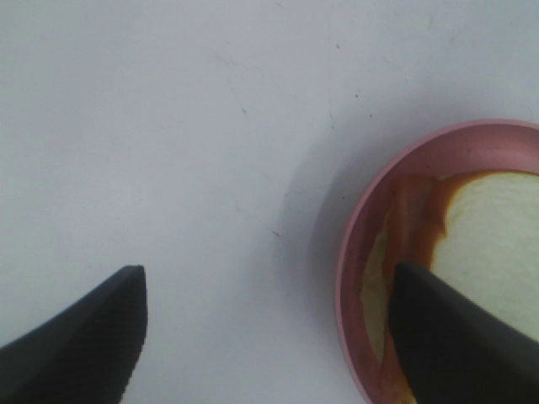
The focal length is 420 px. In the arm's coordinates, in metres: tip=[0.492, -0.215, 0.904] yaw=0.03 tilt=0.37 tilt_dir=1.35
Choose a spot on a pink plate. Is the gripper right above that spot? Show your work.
Pink plate: pixel (493, 143)
Spot straight below the gripper: (240, 233)
Error right in the picture ≈ 0.155 m
Error up in the picture ≈ 0.057 m
Picture right, in the arm's axes = (cos(yaw), sin(yaw)) = (cos(0.03), sin(0.03)) = (1.000, 0.030)
Picture up, in the arm's axes = (-sin(yaw), cos(yaw)) = (-0.030, 1.000)
Move = error right × picture right + error up × picture up = 0.155 × (1.000, 0.030) + 0.057 × (-0.030, 1.000) = (0.153, 0.062) m
Goal = tip + move = (0.492, -0.215) + (0.153, 0.062) = (0.645, -0.153) m
Distance to move = √(0.153² + 0.062²) = 0.165 m
Lined up (within 0.02 m)? 0.165 ≥ 0.02, so no
